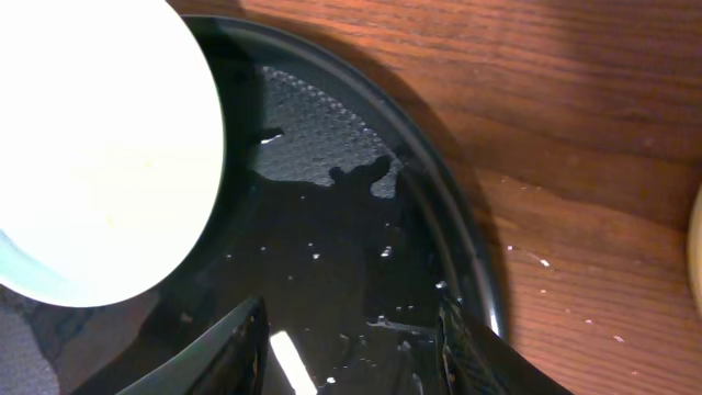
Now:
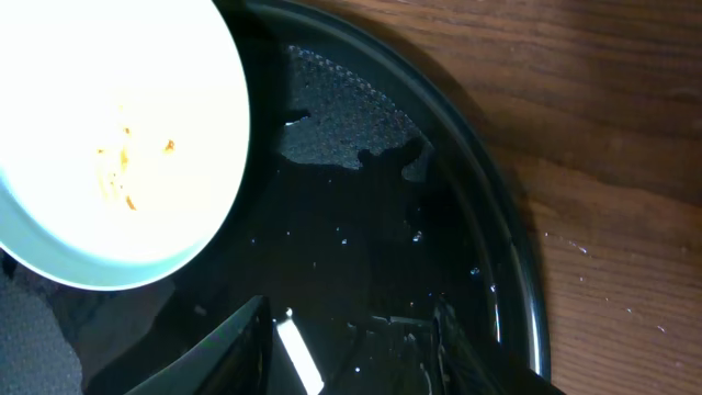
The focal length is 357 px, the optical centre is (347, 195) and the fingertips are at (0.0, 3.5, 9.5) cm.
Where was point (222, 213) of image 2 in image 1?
[198, 229]
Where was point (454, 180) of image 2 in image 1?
[421, 196]
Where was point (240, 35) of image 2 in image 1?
[215, 55]
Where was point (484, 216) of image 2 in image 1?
[449, 231]
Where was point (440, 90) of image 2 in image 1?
[404, 109]
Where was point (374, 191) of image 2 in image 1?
[345, 207]
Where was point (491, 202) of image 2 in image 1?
[456, 217]
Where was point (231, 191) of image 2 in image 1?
[208, 204]
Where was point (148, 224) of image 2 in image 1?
[130, 240]
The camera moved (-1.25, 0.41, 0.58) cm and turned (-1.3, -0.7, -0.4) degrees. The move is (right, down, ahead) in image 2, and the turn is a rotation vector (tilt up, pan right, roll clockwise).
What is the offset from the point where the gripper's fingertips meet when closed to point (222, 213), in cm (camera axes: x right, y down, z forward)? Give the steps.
In image 1: (198, 229)
Lens distortion: small
Without the rotation = (198, 229) rotated by (1.3, 0.7, 0.4) degrees = (203, 220)
Parallax in x = 203 − 222 = -19 px
Pixels from centre = 203 − 347 = -144 px
Depth = (focal length × move right − pixels from centre × move ahead) / parallax = (357 × (-1.25) − (-144) × 0.58) / (-19) = (-446.25 − (-83.52)) / (-19) = -362.73 / (-19) = 19.1 cm
Right of the camera = (x − centre x) × depth / focal length = (222 − 347) × 19.1 / 357 = -6.7 cm
Down from the camera = (y − centre y) × depth / focal length = (213 − 195) × 19.1 / 357 = 1.0 cm
From the fingertips = (right, down, depth) − fingertips = (-6.7, 1.0, 19.1) − (0.0, 3.5, 9.5) = (-6.7, -2.5, 9.6) cm
Between the fingers? no
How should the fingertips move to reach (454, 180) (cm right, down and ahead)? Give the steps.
In image 1: (421, 196)
Lens distortion: small
Without the rotation = (421, 196) rotated by (1.3, 0.7, 0.4) degrees = (426, 188)
Parallax in x = 426 − 454 = -28 px
Pixels from centre = 426 − 347 = 79 px
Depth = (focal length × move right − pixels from centre × move ahead) / parallax = (357 × (-1.25) − 79 × 0.58) / (-28) = (-446.25 − 45.82) / (-28) = -492.07 / (-28) = 17.6 cm
Right of the camera = (x − centre x) × depth / focal length = (454 − 347) × 17.6 / 357 = 5.3 cm
Down from the camera = (y − centre y) × depth / focal length = (180 − 195) × 17.6 / 357 = -0.7 cm
From the fingertips = (right, down, depth) − fingertips = (5.3, -0.7, 17.6) − (0.0, 3.5, 9.5) = (5.3, -4.2, 8.1) cm
Between the fingers? no
